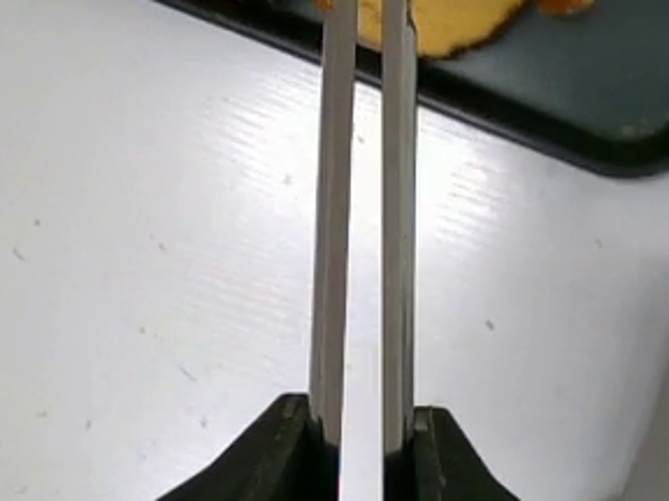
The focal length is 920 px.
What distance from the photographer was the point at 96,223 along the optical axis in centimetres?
41.8

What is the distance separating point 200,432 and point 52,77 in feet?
0.561

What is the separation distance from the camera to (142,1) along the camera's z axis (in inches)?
15.97

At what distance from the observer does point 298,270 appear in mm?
398

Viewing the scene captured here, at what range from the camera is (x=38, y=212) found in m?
0.424

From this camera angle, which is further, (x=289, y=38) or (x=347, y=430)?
(x=347, y=430)

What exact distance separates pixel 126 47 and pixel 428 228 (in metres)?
0.153

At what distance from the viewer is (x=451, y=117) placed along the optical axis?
0.355 meters

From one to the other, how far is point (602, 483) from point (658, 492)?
2.3 centimetres

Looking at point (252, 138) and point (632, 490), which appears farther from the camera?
point (252, 138)

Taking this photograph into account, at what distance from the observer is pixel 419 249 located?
0.384 metres

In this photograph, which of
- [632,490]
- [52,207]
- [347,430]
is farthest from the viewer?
[52,207]

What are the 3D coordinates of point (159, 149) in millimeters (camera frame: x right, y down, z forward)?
(-76, -43, 408)

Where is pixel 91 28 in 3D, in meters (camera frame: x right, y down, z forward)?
(-0.105, -0.096, 0.412)

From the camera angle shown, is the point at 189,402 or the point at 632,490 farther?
the point at 189,402

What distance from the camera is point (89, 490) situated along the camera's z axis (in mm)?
429

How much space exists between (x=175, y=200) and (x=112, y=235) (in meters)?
0.034

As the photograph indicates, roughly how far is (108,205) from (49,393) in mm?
93

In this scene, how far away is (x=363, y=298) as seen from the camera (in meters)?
0.386

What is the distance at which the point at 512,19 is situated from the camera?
1.207 ft

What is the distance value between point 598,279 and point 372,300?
0.094 meters

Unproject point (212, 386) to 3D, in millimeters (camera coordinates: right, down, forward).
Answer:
(-54, 61, 411)

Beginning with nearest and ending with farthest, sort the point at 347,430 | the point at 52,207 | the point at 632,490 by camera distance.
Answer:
the point at 632,490 < the point at 347,430 < the point at 52,207
